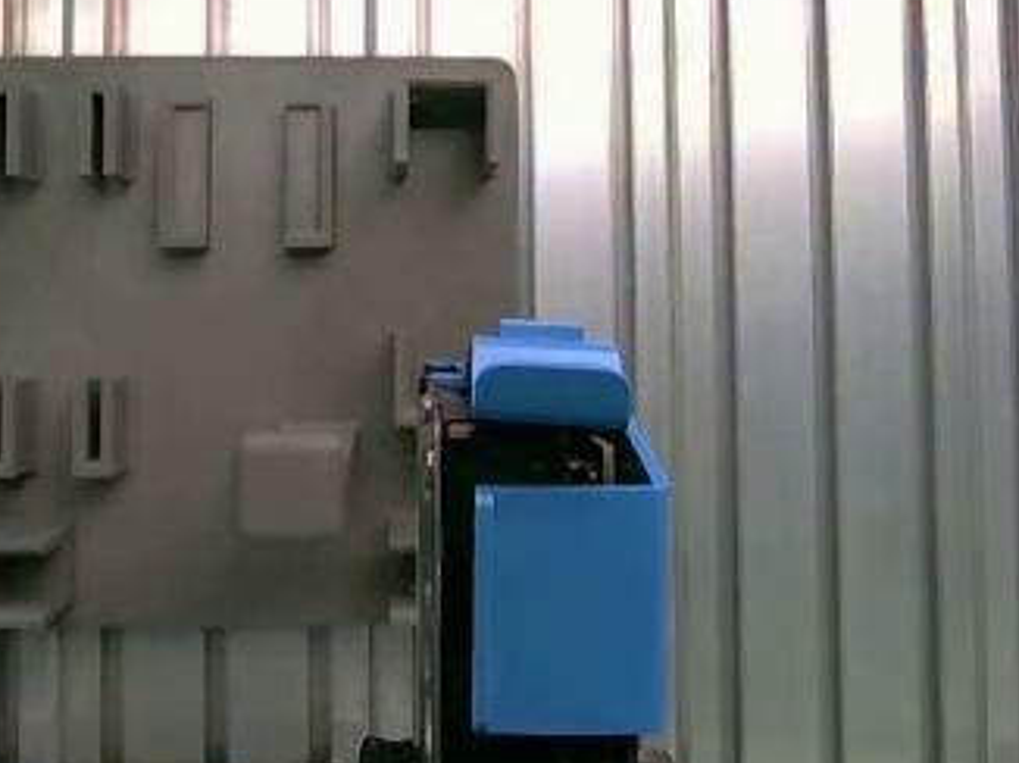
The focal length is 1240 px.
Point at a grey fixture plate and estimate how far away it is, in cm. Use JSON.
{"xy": [232, 248], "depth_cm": 46.8}
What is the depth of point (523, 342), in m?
0.139
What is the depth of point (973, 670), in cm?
48.2
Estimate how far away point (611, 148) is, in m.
0.487
